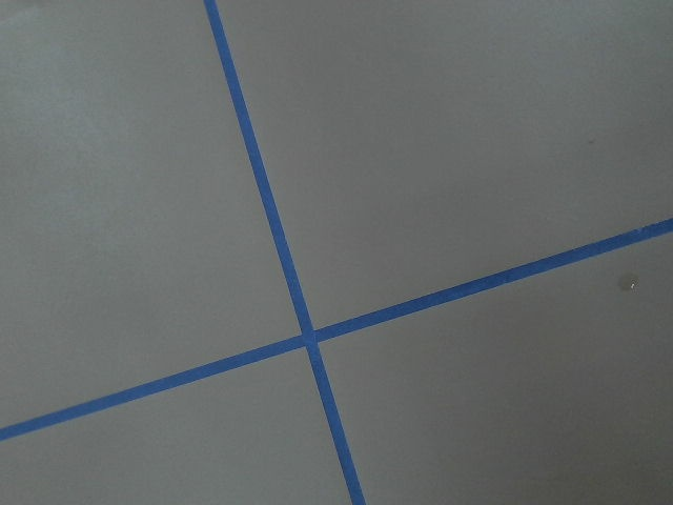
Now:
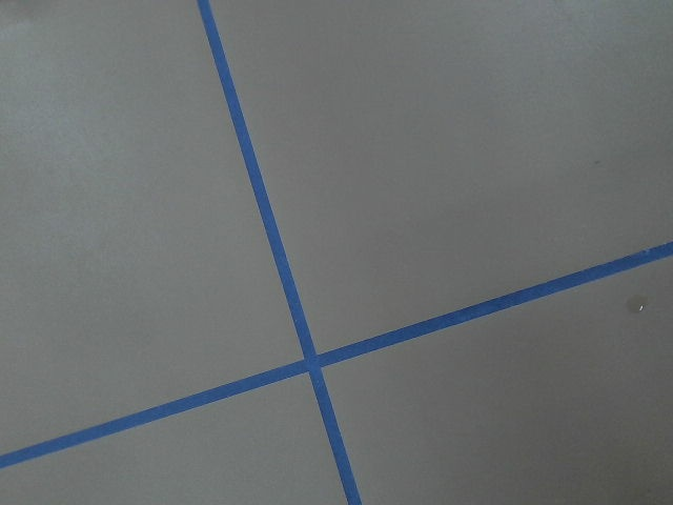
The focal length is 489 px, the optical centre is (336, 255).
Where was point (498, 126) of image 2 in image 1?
[493, 107]
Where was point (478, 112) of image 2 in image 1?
[474, 93]
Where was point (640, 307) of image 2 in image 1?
[632, 285]
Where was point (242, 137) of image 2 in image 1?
[242, 119]
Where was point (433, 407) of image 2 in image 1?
[427, 381]
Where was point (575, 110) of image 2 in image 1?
[570, 91]
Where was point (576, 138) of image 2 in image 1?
[570, 118]
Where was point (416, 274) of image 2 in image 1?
[411, 252]
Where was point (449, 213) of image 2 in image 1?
[444, 192]
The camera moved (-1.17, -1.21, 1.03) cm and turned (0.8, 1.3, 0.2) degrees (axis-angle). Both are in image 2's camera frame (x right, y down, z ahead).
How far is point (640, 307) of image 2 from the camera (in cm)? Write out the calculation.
Same point in image 1: (632, 285)
Lens distortion: small
Corrected for the turn = (632, 285) rotated by (-0.8, -1.3, -0.2) degrees = (617, 290)
Disparity in x = 617 - 640 = -23 px
Pixels from centre = 617 - 336 = 281 px
Depth = (focal length × move right - pixels from centre × move ahead) / disparity = (489 × (-1.17) - 281 × 1.03) / (-23) = (-572.13 - 289.43) / (-23) = -861.56 / (-23) = 37.5 cm
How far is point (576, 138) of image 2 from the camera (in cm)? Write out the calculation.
Same point in image 1: (570, 118)
Lens distortion: small
Corrected for the turn = (570, 118) rotated by (-0.8, -1.3, -0.2) degrees = (555, 126)
Disparity in x = 555 - 576 = -21 px
Pixels from centre = 555 - 336 = 219 px
Depth = (focal length × move right - pixels from centre × move ahead) / disparity = (489 × (-1.17) - 219 × 1.03) / (-21) = (-572.13 - 225.57) / (-21) = -797.7 / (-21) = 38.0 cm
